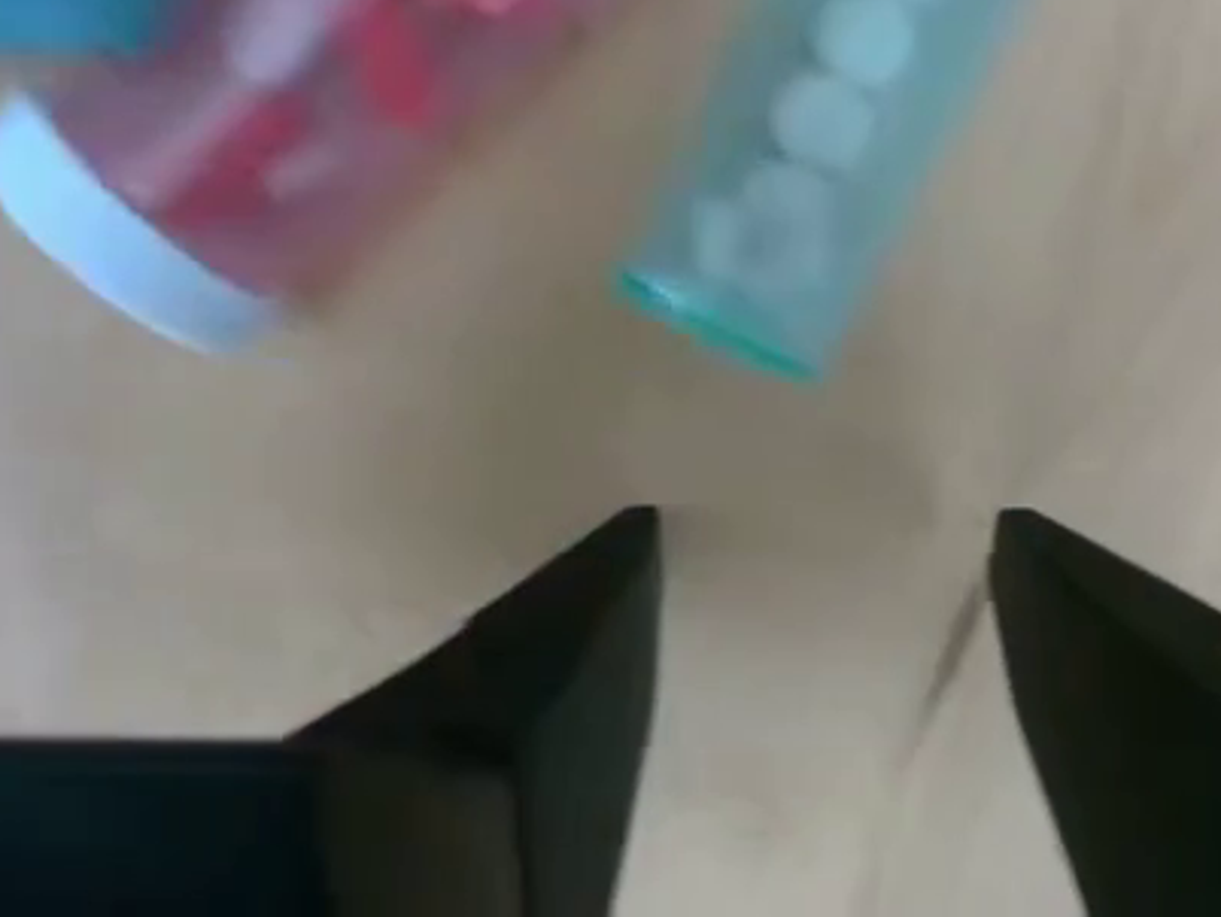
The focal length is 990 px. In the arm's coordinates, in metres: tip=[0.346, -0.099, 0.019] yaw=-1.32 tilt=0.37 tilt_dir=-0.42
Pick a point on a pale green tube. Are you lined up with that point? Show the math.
Pale green tube: at (858, 68)
Spot straight below the gripper: (796, 535)
Offset right in the picture ≈ 0.004 m
Offset up in the picture ≈ 0.054 m
Picture right, in the arm's axes = (cos(yaw), sin(yaw)) = (cos(-1.32), sin(-1.32)) = (0.248, -0.969)
Picture up, in the arm's axes = (-sin(yaw), cos(yaw)) = (0.969, 0.248)
Move = offset right × picture right + offset up × picture up = 0.004 × (0.248, -0.969) + 0.054 × (0.969, 0.248) = (0.053, 0.010) m
New position = tip + move = (0.346, -0.099) + (0.053, 0.010) = (0.399, -0.089) m
Length of the move = √(0.053² + 0.010²) = 0.054 m
Lined up (within 0.02 m)? 0.054 ≥ 0.02, so no
